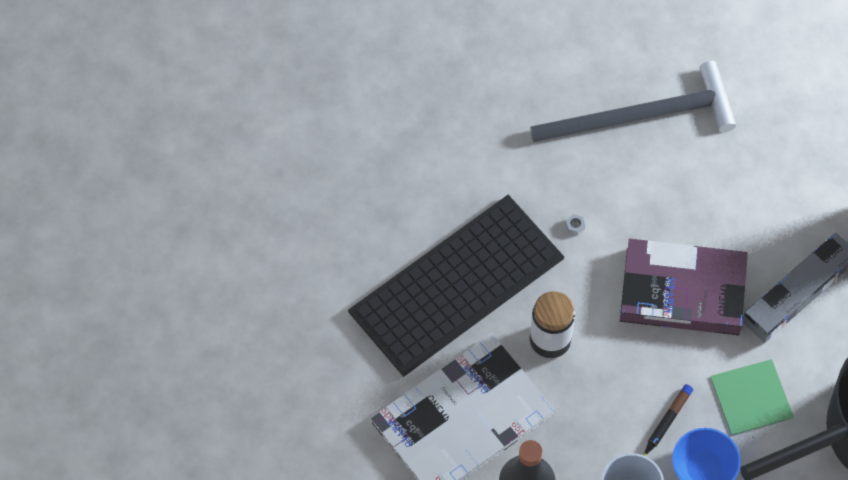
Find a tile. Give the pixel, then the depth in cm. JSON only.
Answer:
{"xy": [752, 397], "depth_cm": 363.1}

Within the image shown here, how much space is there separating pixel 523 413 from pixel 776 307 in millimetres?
399

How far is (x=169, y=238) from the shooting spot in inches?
147.22

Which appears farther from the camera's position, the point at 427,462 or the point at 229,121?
the point at 229,121

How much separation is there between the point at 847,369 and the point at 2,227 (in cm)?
125.1

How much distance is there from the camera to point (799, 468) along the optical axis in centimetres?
358.9

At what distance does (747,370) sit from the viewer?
143.66 inches

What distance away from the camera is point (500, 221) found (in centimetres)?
373.4

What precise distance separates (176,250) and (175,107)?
23.9 centimetres

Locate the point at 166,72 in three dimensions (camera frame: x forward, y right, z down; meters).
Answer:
(3.858, -0.392, -0.255)

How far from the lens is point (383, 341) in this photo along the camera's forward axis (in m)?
3.655

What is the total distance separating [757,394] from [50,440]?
1.013m

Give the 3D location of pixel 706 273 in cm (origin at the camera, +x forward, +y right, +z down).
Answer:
(368.2, 41.1, 4.9)

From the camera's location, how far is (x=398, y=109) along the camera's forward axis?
150.87 inches

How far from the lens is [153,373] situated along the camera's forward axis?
11.969 feet

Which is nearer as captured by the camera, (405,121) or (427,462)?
(427,462)

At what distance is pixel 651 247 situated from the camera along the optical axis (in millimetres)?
3700

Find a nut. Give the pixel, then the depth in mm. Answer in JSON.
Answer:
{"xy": [579, 221], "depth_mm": 3745}

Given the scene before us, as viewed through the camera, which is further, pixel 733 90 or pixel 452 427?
pixel 733 90
